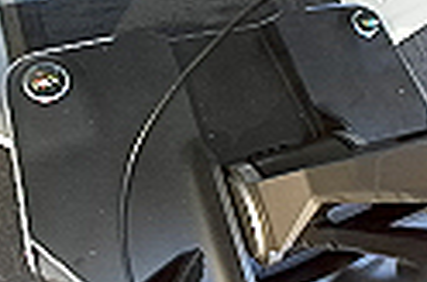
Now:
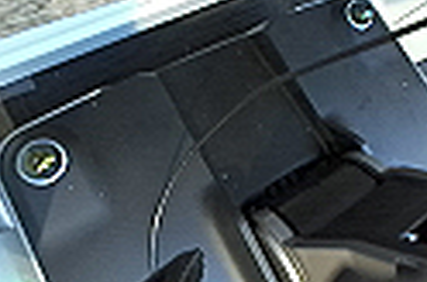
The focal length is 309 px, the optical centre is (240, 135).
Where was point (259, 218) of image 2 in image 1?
[235, 168]
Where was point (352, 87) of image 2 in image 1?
[349, 84]
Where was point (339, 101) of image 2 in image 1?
[333, 93]
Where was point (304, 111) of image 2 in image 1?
[299, 97]
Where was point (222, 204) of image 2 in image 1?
[202, 157]
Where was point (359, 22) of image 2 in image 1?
[364, 29]
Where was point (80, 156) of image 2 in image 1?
[82, 87]
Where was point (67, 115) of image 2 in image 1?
[78, 52]
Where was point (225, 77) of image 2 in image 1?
[230, 56]
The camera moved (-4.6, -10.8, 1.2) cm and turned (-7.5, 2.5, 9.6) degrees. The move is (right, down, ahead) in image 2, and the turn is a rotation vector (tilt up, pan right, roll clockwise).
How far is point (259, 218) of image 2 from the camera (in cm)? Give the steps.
Match in image 1: (235, 168)
Lens distortion: small
Corrected for the turn = (235, 168) rotated by (7.5, -2.5, -9.6) degrees = (224, 129)
Disparity in y = 129 - 218 = -89 px
Pixels from centre = 129 - 135 = -6 px
Depth = (focal length × move down - pixels from centre × move ahead) / disparity = (309 × (-10.8) - (-6) × 1.2) / (-89) = (-3337.2 - (-7.2)) / (-89) = -3330 / (-89) = 37.4 cm
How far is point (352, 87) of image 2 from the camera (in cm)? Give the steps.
Match in image 1: (349, 84)
Lens distortion: small
Corrected for the turn = (349, 84) rotated by (7.5, -2.5, -9.6) degrees = (324, 26)
Disparity in y = 26 - 87 = -61 px
Pixels from centre = 26 - 135 = -109 px
Depth = (focal length × move down - pixels from centre × move ahead) / disparity = (309 × (-10.8) - (-109) × 1.2) / (-61) = (-3337.2 - (-130.8)) / (-61) = -3206.4 / (-61) = 52.6 cm
